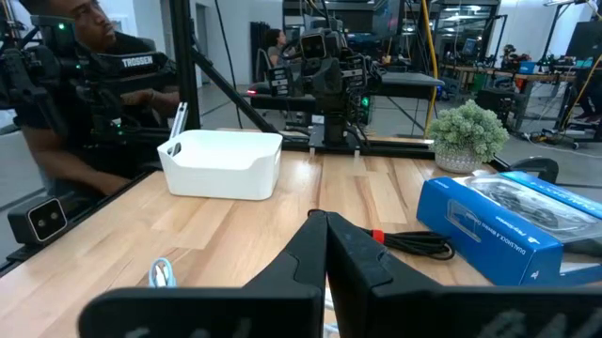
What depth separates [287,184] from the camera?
22.53 inches

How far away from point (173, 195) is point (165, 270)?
208mm

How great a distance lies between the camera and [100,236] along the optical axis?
0.401 metres

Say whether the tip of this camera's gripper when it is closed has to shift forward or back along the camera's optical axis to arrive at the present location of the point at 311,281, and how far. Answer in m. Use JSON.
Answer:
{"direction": "back", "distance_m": 0.049}

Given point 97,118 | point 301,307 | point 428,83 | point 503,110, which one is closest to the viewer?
point 301,307

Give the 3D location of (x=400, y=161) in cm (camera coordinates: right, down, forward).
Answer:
(23.3, -2.0, 70.6)

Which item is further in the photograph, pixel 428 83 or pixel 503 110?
pixel 503 110

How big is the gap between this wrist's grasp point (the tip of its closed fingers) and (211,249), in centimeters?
31.2

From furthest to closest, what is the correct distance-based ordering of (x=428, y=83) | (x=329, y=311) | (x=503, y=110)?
(x=503, y=110) → (x=428, y=83) → (x=329, y=311)

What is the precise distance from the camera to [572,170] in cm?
303.9

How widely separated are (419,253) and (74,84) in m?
0.889

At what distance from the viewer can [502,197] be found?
1.328ft

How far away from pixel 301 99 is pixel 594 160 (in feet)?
13.946

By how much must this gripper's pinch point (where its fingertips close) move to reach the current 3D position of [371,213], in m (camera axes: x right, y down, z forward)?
(0.102, 0.049, 0.370)

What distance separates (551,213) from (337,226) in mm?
405

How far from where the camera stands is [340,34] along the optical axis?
57.2 centimetres

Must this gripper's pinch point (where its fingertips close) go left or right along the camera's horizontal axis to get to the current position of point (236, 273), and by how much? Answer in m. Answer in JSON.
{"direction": "left", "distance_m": 0.083}

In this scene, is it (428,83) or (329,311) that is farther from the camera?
(428,83)

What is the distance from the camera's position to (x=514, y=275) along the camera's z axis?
0.309 m

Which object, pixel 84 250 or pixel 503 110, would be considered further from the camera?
pixel 503 110

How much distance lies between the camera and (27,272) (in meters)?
0.332

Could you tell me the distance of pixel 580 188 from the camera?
8.640ft

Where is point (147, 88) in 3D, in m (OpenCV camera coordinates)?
(-0.437, -0.236, 0.873)

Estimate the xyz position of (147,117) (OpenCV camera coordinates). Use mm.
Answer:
(-455, -159, 910)

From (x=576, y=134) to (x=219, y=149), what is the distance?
488.3 centimetres

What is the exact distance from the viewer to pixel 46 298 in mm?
300

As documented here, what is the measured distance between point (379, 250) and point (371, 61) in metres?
0.564
